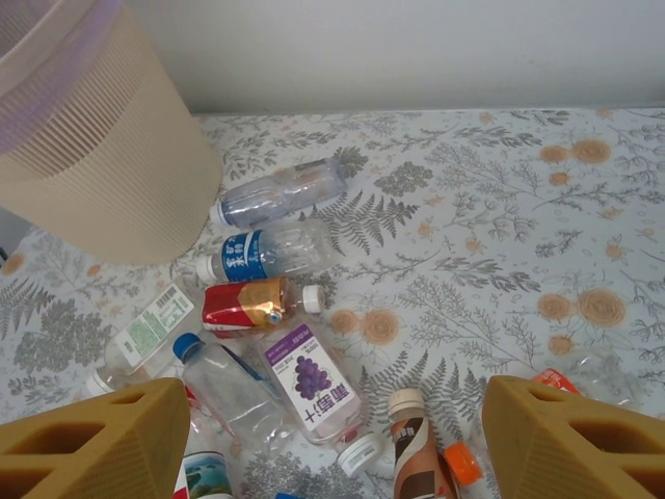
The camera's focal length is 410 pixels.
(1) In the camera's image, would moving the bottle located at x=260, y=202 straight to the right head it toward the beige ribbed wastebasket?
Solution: no
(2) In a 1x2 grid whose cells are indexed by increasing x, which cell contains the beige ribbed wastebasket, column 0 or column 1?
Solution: column 0
